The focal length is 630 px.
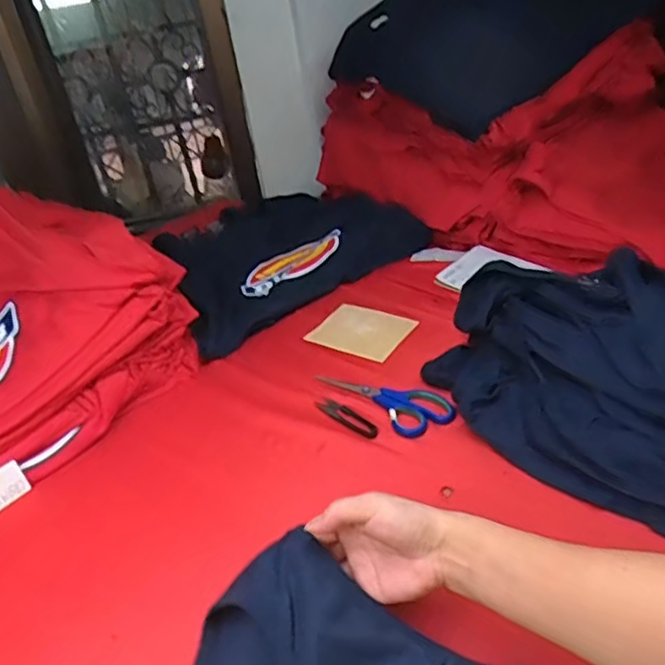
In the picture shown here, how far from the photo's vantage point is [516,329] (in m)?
0.690

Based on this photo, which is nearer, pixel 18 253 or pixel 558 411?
pixel 558 411

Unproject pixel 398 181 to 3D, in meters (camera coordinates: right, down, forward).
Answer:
(0.118, -0.267, 1.125)

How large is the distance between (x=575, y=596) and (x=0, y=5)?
1431 mm

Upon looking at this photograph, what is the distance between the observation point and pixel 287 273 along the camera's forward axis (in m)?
1.042

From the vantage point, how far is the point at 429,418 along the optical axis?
718 millimetres

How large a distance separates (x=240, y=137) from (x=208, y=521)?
1010 mm

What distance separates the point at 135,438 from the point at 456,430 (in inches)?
14.79

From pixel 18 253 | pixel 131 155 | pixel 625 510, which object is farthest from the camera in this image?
pixel 131 155

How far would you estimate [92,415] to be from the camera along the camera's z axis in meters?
0.744

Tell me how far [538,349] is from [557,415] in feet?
0.242

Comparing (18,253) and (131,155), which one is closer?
(18,253)

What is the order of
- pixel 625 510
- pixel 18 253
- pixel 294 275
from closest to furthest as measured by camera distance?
pixel 625 510 < pixel 18 253 < pixel 294 275

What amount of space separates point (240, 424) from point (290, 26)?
3.006 feet

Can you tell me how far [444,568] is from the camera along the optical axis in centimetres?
46.6

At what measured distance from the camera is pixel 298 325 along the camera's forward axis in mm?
938

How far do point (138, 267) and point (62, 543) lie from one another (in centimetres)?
31.6

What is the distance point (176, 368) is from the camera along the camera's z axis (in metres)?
0.827

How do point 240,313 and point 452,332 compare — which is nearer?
point 452,332

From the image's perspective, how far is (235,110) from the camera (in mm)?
1389

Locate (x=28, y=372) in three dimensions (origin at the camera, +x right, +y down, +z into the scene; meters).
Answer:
(-0.342, 0.045, 0.712)

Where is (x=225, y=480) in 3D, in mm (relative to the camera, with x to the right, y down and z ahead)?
(-115, 160, 684)

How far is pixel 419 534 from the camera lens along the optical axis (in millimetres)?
473
